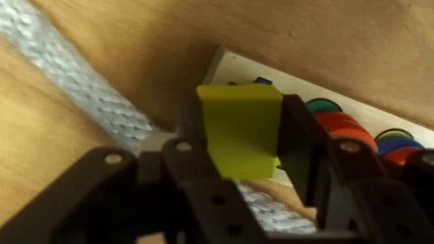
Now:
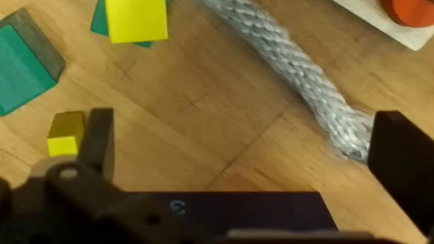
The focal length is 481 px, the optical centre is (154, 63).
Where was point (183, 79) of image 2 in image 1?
out of view
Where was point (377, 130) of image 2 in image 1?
on the gripper
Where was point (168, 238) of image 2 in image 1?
on the gripper
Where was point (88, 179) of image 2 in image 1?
on the gripper
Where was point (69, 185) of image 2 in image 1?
on the gripper
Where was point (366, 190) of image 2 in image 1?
out of view
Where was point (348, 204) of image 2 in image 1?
out of view
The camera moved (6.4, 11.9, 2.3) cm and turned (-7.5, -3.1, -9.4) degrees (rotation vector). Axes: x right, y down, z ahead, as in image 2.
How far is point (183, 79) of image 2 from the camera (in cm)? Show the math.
Same point in image 1: out of view, so can't triangulate
Depth by eye ≈ 27.3 cm
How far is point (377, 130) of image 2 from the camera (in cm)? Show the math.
Same point in image 1: it moves with the camera, so can't triangulate
Depth by eye ≈ 15.6 cm
